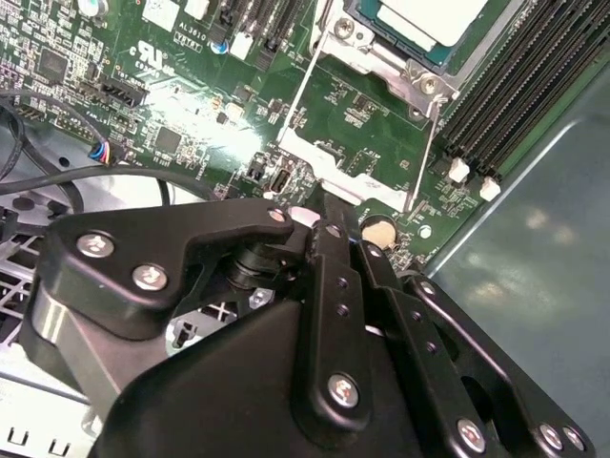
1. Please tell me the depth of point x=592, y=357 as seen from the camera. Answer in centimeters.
Estimated at 25.0 centimeters.
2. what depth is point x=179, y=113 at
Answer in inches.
7.2 inches or so.
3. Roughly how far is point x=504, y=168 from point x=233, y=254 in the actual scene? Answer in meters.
Close to 0.160 meters.
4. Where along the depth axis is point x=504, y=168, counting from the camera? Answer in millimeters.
It's 198 millimeters away.
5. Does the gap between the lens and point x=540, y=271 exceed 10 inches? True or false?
false
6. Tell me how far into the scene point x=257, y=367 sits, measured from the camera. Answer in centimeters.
Close to 6.7 centimeters.
